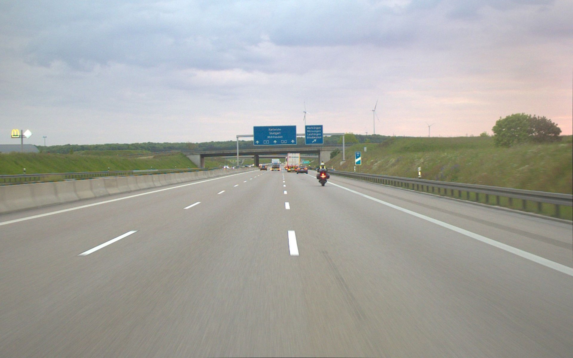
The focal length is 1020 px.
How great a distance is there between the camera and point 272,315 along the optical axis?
10.3 m

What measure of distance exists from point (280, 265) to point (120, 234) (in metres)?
6.99

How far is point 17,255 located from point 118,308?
6.47m

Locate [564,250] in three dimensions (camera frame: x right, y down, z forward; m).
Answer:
(5.06, 1.35, 18.45)

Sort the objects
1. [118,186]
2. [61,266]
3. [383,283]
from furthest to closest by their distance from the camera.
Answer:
[118,186] → [61,266] → [383,283]

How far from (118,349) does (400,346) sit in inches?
92.3

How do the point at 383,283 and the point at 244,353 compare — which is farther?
the point at 383,283

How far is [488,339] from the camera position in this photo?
8.95 metres

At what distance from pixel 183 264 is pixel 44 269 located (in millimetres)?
2056

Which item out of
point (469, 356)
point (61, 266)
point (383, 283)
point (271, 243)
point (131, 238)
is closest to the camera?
point (469, 356)

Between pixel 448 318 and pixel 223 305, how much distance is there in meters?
2.45

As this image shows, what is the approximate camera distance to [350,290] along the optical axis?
40.4 feet

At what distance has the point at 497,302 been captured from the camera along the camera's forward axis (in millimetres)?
11476

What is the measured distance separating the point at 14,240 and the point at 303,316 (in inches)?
436

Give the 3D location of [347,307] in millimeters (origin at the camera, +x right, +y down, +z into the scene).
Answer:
(678, 1419, 11038)

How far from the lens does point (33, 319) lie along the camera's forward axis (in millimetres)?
9989

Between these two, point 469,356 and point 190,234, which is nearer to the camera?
point 469,356

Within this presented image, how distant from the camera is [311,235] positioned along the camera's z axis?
2180 cm

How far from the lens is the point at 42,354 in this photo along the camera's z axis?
8165 millimetres

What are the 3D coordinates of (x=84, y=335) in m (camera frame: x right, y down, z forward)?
(-1.78, 1.41, 9.09)

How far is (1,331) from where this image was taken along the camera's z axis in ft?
30.7

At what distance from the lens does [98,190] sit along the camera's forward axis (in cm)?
4408

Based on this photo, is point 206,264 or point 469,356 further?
point 206,264
